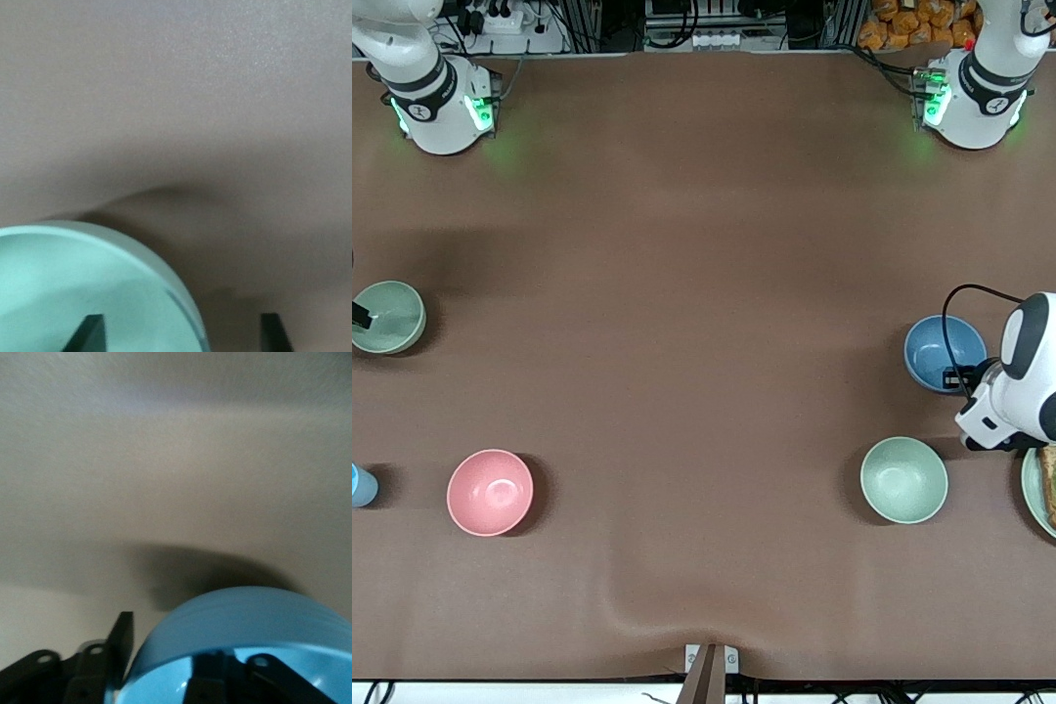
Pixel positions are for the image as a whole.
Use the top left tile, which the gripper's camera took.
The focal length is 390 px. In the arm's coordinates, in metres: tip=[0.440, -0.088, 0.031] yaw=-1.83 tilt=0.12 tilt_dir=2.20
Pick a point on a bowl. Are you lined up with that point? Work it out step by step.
Bowl: pixel (17, 326)
Where the gripper would land: (193, 286)
Error right in the picture ≈ -0.093 m
Error up in the picture ≈ -0.021 m
Picture right, in the arm's axes = (cos(yaw), sin(yaw)) = (cos(-1.83), sin(-1.83)) = (-0.256, -0.967)
Picture up, in the arm's axes = (-sin(yaw), cos(yaw)) = (0.967, -0.256)
Move = error right × picture right + error up × picture up = -0.093 × (-0.256, -0.967) + (-0.021) × (0.967, -0.256) = (0.004, 0.095) m
New position = tip + move = (0.440, -0.088) + (0.004, 0.095) = (0.444, 0.007) m
Distance to move = √(0.004² + 0.095²) = 0.095 m
Lined up (within 0.02 m)? 0.095 ≥ 0.02, so no
